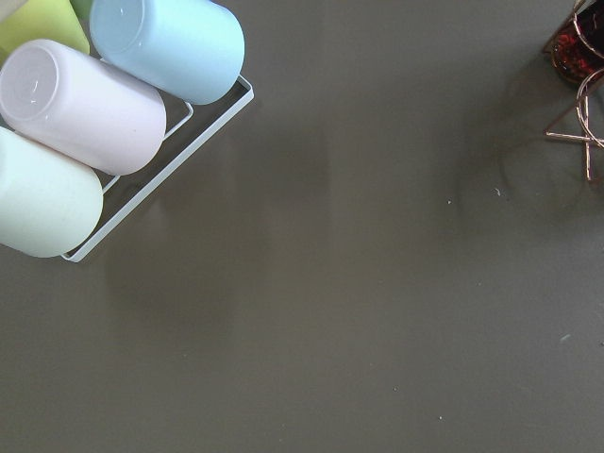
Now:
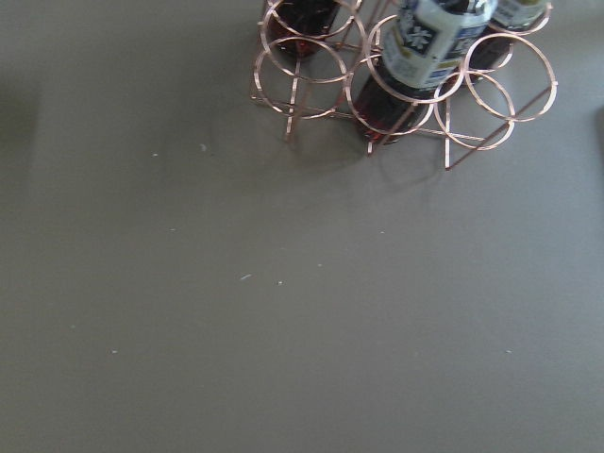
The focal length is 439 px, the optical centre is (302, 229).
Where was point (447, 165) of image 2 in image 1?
out of view
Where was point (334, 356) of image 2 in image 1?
out of view
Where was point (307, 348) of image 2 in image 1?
out of view
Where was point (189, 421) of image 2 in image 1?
out of view
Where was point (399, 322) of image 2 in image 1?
out of view
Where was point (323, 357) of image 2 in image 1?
out of view
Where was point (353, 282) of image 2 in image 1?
out of view
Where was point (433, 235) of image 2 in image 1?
out of view
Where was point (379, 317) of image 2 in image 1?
out of view
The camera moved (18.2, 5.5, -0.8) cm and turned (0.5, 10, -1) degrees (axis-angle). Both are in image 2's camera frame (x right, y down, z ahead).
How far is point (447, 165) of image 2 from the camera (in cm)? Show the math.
Same point in image 1: out of view, so can't triangulate
Depth by eye ≈ 47.1 cm
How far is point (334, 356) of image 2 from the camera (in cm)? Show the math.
Same point in image 1: out of view, so can't triangulate
Depth by eye ≈ 40.4 cm
